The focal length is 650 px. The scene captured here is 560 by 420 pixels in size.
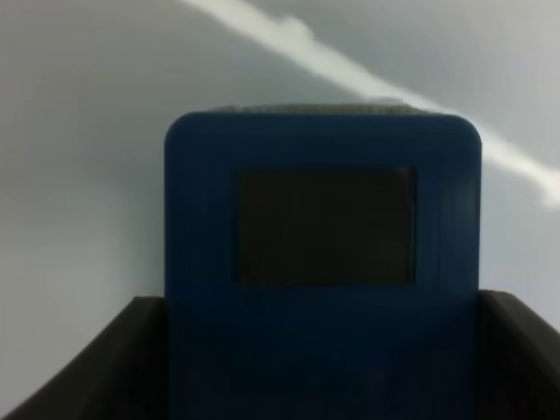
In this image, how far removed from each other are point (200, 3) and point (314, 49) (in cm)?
3.1

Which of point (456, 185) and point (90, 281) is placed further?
point (90, 281)

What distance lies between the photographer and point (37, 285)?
172mm

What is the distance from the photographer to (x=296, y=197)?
0.111 meters

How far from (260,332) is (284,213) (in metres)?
0.021

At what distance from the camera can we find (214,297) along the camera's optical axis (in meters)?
0.111

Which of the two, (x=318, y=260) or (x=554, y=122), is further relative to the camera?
(x=554, y=122)

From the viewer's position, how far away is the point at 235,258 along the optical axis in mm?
111

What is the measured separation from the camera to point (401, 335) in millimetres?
111

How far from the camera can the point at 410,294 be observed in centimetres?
11.1

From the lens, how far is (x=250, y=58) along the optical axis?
168 mm

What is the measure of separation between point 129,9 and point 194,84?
0.025 metres

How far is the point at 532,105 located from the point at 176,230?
108 mm

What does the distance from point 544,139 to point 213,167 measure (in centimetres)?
10.3

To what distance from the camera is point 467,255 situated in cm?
11.1

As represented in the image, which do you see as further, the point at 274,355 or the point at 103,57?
the point at 103,57

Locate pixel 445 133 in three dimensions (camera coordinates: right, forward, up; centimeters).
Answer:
(2.8, 11.0, 1.3)

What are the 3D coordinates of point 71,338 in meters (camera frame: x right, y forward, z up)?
(-0.054, 0.173, -0.033)

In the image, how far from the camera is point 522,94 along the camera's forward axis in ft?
0.560

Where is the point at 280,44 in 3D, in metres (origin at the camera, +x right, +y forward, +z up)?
(0.000, 0.168, 0.043)

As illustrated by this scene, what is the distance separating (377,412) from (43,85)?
4.63 inches
